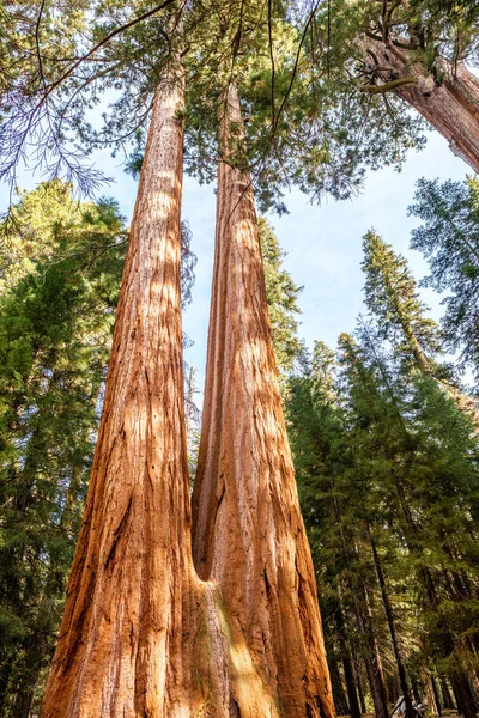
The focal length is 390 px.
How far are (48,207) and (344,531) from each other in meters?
11.1

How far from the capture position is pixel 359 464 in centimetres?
1014

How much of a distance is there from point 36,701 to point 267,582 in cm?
1815

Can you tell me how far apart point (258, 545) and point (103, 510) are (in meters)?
0.88

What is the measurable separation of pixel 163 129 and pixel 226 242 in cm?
185

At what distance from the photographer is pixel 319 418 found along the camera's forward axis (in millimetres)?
10969

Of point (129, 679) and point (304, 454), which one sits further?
point (304, 454)

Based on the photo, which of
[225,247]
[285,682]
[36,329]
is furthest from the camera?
[36,329]

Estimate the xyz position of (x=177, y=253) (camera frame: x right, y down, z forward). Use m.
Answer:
(-0.57, -0.98, 3.61)

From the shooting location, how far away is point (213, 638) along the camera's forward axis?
1.88 metres

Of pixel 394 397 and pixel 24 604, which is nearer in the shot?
pixel 24 604

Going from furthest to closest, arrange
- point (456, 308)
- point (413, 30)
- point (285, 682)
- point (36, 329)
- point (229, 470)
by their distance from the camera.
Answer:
point (456, 308) → point (36, 329) → point (413, 30) → point (229, 470) → point (285, 682)

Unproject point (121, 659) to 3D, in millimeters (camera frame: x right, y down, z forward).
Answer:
(-484, 1235, 1606)

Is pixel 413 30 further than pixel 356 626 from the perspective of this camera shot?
No

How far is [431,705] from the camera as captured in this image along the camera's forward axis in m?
14.4

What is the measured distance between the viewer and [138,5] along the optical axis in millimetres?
7328

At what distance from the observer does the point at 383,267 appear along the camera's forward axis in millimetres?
18797

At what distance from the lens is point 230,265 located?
402cm

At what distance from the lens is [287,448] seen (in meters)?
2.82

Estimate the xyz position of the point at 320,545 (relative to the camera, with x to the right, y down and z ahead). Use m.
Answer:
(2.03, 4.69, 9.86)

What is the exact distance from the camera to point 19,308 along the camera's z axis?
24.3 feet

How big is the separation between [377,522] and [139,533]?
29.8ft

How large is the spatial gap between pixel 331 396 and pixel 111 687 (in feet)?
59.1
